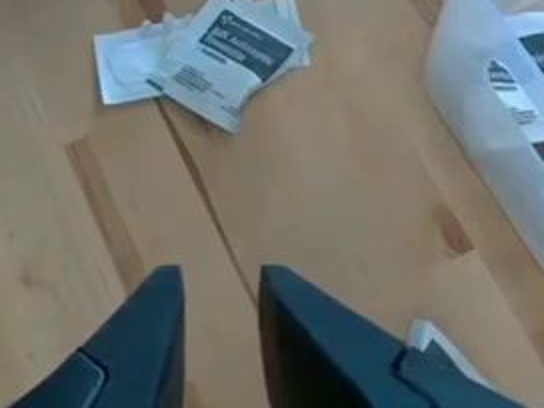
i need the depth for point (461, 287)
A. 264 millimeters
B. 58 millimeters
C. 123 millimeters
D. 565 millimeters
A. 264 millimeters
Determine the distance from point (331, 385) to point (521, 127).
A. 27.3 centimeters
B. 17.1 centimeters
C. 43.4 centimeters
B. 17.1 centimeters
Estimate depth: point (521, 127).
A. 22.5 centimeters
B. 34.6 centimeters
A. 22.5 centimeters
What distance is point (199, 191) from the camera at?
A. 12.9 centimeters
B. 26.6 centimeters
B. 26.6 centimeters
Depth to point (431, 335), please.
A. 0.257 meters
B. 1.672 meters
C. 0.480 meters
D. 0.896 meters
A. 0.257 meters
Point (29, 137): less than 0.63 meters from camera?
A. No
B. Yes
B. Yes
